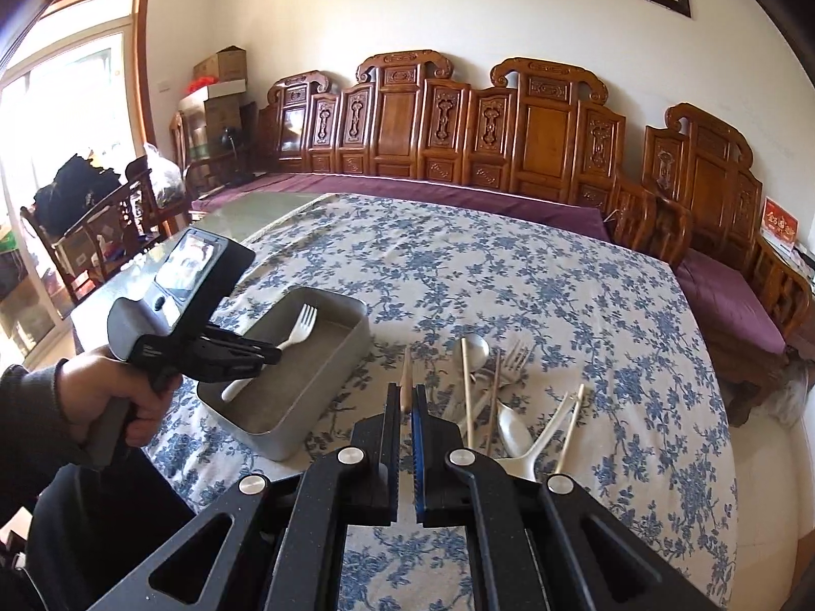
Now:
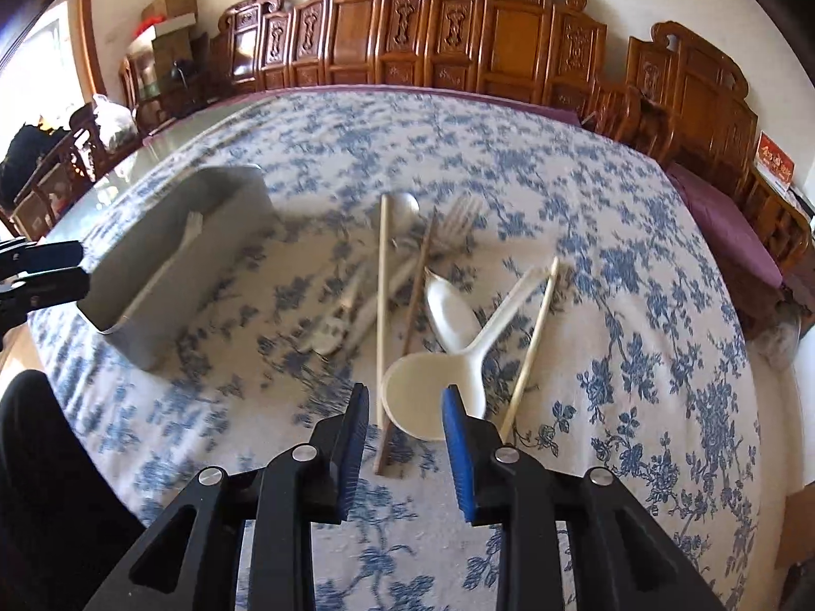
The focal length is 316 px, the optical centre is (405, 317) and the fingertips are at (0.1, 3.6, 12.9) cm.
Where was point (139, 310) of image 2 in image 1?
[286, 419]
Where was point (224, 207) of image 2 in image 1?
[344, 338]
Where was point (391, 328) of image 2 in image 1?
[475, 441]
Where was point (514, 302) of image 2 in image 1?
[556, 421]
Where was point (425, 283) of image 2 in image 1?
[498, 411]
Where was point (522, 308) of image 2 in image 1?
[560, 425]
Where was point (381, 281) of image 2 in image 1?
[468, 408]
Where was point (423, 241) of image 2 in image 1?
[494, 378]
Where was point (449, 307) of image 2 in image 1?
[514, 428]
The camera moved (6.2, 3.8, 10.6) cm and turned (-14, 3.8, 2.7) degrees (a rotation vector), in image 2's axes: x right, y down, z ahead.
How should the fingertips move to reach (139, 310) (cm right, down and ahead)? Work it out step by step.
Same point in image 1: (286, 419)
Lens distortion: too large to triangulate
Depth by eye: about 15.9 cm
Right of the camera: about -18.2 cm
Down from the camera: about -0.5 cm
Offset = (right, down, depth) - fingertips = (-18.2, -0.5, 15.9) - (0.1, 3.6, 12.9) = (-18.3, -4.1, 3.0) cm
Between the fingers? no
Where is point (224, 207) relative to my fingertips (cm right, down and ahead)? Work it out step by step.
Same point in image 1: (344, 338)
Lens distortion: too large to triangulate
Depth by eye: about 21.6 cm
Right of the camera: about -14.8 cm
Down from the camera: about -9.0 cm
Offset = (right, down, depth) - fingertips = (-14.8, -9.0, 21.6) - (0.1, 3.6, 12.9) = (-14.9, -12.6, 8.7) cm
Between the fingers? no
